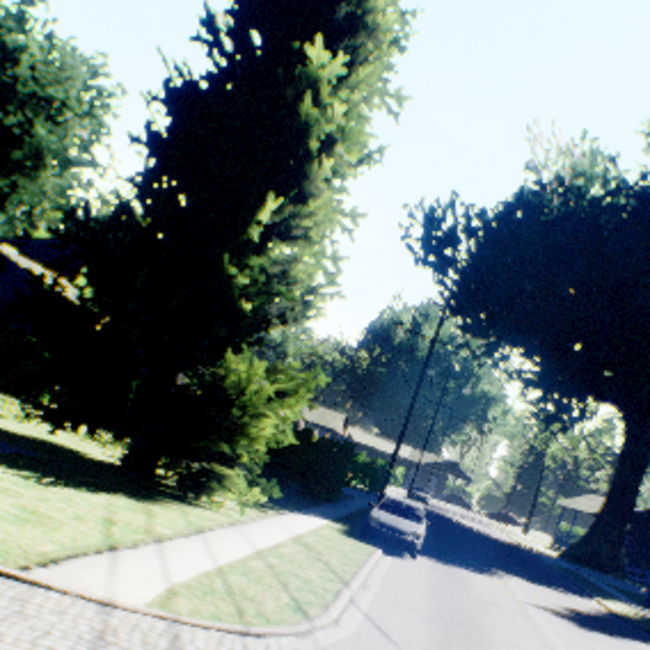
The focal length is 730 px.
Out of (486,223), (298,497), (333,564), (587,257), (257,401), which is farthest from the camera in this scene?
(486,223)

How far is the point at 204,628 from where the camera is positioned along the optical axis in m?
8.22

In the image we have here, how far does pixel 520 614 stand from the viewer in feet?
56.7

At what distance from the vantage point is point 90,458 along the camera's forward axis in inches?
842

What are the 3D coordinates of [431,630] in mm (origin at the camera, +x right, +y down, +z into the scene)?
(1881, 5426, 12141)

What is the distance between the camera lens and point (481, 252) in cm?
5579

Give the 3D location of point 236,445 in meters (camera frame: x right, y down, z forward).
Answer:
(-2.24, 3.24, 19.40)

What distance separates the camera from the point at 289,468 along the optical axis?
33705 mm

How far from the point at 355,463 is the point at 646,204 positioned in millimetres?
29642

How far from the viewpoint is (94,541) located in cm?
1129

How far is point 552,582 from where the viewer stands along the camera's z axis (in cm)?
2981

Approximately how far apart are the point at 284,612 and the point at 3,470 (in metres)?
7.79

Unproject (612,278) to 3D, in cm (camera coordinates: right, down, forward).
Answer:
(1987, -308, 5004)

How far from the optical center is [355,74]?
22.2 metres

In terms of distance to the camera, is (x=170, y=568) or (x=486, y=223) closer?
(x=170, y=568)

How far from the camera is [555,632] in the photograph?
52.6ft

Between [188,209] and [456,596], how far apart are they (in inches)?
457

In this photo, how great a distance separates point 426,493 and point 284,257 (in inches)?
2034

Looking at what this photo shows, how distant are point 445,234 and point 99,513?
46355mm

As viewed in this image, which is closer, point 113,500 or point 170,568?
point 170,568

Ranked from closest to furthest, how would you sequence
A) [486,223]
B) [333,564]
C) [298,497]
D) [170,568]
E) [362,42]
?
[170,568] → [333,564] → [362,42] → [298,497] → [486,223]

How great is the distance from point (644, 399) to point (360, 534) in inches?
1407
